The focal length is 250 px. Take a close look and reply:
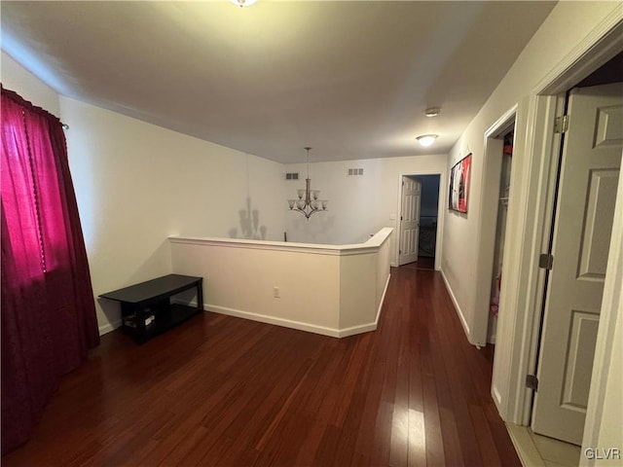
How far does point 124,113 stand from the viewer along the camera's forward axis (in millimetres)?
2740

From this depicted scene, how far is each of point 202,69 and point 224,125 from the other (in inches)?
54.7

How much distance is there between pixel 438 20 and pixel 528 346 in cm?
193

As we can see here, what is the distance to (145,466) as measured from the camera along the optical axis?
4.46ft

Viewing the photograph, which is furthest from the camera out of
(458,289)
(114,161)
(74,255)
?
(458,289)

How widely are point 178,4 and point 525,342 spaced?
265 cm

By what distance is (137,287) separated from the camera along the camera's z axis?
2.87m

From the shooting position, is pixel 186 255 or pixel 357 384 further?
pixel 186 255

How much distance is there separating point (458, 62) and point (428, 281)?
3.64 meters

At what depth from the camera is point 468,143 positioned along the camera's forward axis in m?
3.09

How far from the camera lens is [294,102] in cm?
239

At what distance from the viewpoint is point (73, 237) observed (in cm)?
220

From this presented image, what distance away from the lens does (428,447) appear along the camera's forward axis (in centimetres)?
147

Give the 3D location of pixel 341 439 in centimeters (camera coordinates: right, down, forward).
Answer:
(18, 125, 152)

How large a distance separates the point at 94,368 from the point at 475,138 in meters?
4.35

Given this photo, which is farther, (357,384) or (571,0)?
(357,384)

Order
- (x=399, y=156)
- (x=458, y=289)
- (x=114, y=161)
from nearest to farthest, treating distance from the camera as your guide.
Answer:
(x=114, y=161), (x=458, y=289), (x=399, y=156)

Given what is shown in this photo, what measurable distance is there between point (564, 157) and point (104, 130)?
3.83m

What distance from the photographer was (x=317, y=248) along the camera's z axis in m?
2.62

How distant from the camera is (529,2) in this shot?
1.21m

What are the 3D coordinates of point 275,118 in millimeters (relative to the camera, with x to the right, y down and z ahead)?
(-403, -1309, 2838)

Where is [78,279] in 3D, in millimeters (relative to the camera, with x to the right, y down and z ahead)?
(-2096, 416, 2248)

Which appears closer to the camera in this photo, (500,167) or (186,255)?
(500,167)
